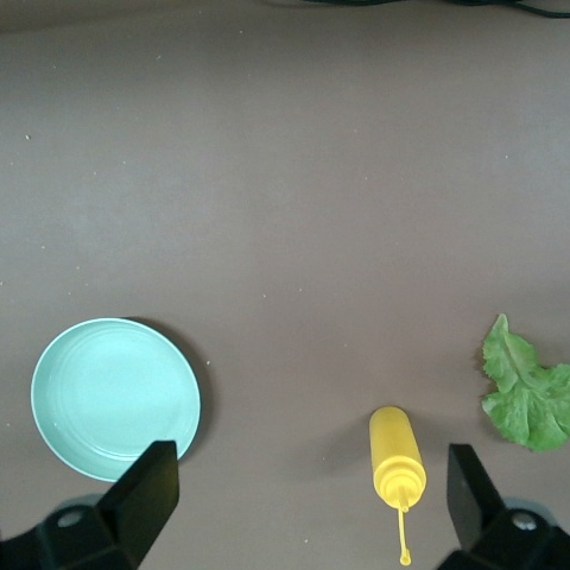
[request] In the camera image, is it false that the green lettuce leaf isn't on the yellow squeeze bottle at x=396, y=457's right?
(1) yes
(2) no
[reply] 1
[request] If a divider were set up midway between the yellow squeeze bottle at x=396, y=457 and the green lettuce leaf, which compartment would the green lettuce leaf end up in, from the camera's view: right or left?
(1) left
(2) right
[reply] 2
